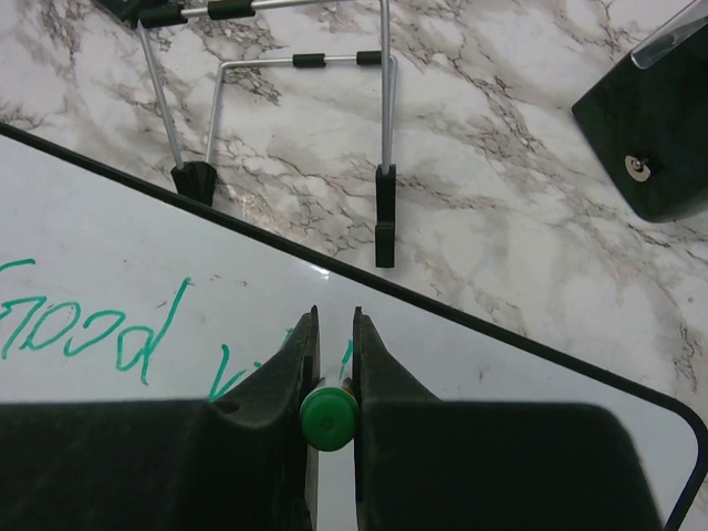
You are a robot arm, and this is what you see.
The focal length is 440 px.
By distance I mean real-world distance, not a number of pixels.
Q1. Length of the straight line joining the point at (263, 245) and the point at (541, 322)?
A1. About 195 millimetres, straight-line.

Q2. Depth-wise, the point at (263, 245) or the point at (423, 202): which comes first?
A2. The point at (263, 245) is nearer the lens.

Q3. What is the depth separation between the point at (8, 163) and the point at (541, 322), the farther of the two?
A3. Around 76 millimetres, I think.

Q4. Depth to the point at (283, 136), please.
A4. Roughly 348 millimetres from the viewpoint.

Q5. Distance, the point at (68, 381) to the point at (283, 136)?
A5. It's about 227 millimetres.

